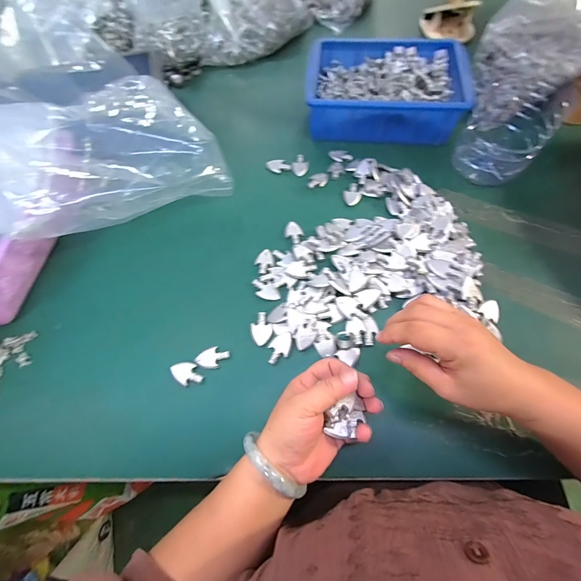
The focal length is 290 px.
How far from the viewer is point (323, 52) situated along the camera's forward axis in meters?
0.503

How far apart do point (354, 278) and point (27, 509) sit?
0.659 metres

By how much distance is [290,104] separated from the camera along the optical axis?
0.541m

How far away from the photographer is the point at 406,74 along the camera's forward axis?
1.489 feet

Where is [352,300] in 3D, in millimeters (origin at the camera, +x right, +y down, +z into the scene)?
(76, 12, 354)

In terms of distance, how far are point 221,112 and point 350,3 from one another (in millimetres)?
396

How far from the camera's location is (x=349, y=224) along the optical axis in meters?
0.412

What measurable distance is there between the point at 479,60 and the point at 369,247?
0.380 metres

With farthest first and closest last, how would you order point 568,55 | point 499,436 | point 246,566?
point 568,55 > point 499,436 > point 246,566

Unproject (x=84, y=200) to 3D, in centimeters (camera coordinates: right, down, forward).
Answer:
(-24.1, -10.6, 34.0)

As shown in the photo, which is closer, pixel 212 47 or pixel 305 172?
pixel 305 172

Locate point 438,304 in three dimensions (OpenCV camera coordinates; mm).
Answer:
(132, 12, 260)

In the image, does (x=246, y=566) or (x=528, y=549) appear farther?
(x=246, y=566)

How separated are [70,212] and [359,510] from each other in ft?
1.364

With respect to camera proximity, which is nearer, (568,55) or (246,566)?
(246,566)

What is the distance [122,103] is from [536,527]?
61.1 cm

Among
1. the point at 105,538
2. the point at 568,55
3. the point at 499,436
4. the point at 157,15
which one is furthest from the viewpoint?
the point at 105,538

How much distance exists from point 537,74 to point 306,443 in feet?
1.971

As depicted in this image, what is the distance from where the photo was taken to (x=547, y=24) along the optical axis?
1.383 ft

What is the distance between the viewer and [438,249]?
0.367m

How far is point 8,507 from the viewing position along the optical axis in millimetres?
465

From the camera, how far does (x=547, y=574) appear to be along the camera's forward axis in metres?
0.159

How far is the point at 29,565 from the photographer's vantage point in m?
0.576
